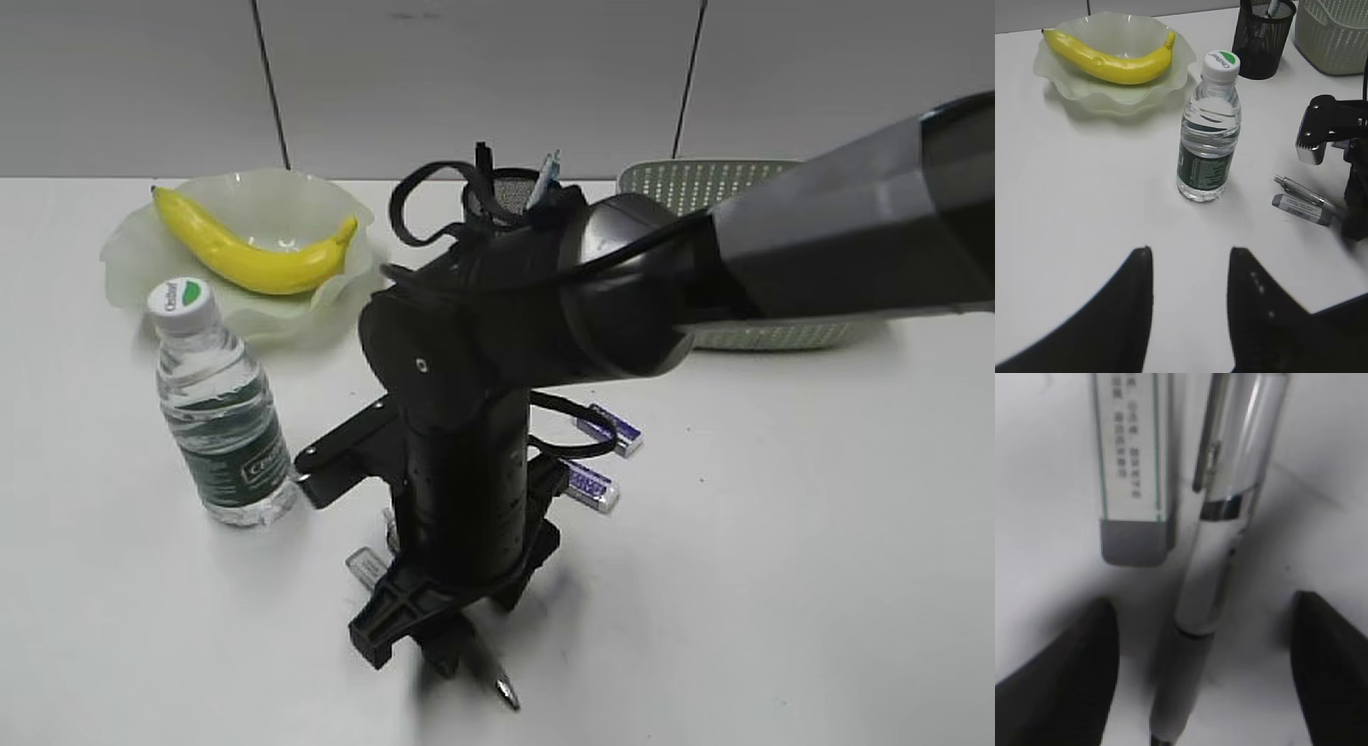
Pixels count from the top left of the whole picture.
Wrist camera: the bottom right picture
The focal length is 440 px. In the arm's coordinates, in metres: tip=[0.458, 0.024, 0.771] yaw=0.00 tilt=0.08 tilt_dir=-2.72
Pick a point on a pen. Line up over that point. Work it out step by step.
Pen: at (1210, 574)
Spot straight below the gripper: (1206, 631)
Error right in the picture ≈ 0.001 m
Error up in the picture ≈ 0.022 m
Picture right, in the arm's axes = (cos(yaw), sin(yaw)) = (cos(0.00), sin(0.00)) = (1.000, 0.000)
Picture up, in the arm's axes = (-sin(yaw), cos(yaw)) = (0.000, 1.000)
Move = error right × picture right + error up × picture up = 0.001 × (1.000, 0.000) + 0.022 × (0.000, 1.000) = (0.001, 0.022) m
New position = tip + move = (0.458, 0.024) + (0.001, 0.022) = (0.459, 0.046) m
Distance to move = √(0.001² + 0.022²) = 0.022 m
Lined up before moving (within 0.02 m)? 0.022 ≥ 0.02, so no
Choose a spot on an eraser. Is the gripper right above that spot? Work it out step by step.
Eraser: at (1131, 449)
Spot straight below the gripper: (1206, 631)
Error right in the picture ≈ -0.015 m
Error up in the picture ≈ 0.053 m
Picture right, in the arm's axes = (cos(yaw), sin(yaw)) = (cos(0.00), sin(0.00)) = (1.000, 0.000)
Picture up, in the arm's axes = (-sin(yaw), cos(yaw)) = (0.000, 1.000)
Move = error right × picture right + error up × picture up = -0.015 × (1.000, 0.000) + 0.053 × (0.000, 1.000) = (-0.015, 0.053) m
New position = tip + move = (0.458, 0.024) + (-0.015, 0.053) = (0.443, 0.077) m
Distance to move = √((-0.015)² + 0.053²) = 0.055 m
Lined up (within 0.02 m)? 0.055 ≥ 0.02, so no
